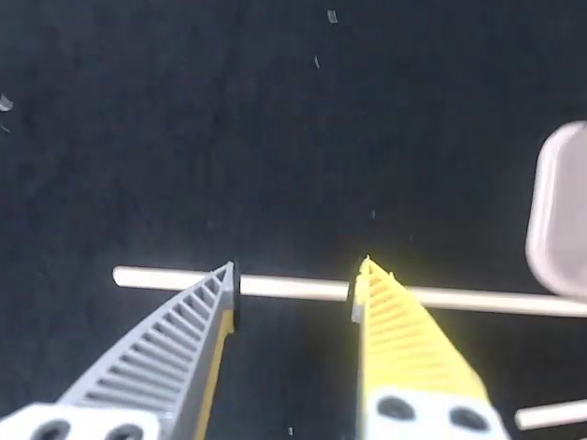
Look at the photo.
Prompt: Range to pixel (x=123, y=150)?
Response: Roughly 185 millimeters.

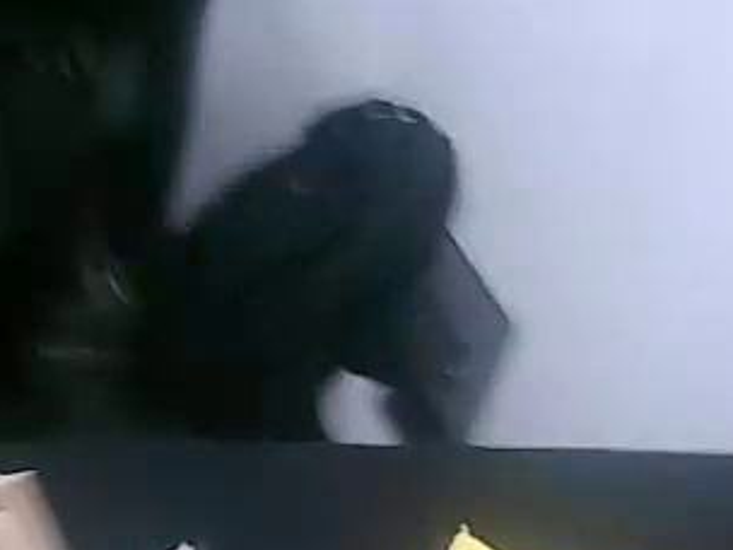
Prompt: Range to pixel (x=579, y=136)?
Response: Roughly 881 millimeters.

